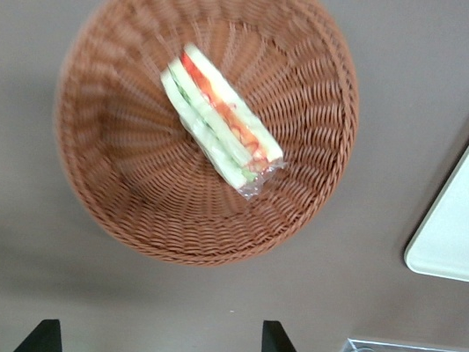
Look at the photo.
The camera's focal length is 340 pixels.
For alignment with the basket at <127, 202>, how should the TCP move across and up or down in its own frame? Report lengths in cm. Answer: Left 5.8 cm, up 2.9 cm.
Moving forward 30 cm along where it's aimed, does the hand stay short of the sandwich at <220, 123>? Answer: No.
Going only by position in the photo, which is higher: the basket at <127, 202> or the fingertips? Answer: The basket at <127, 202>.
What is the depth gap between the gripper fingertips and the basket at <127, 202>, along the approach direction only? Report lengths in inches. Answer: Roughly 9.2 in.
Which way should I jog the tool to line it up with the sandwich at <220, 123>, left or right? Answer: Right.
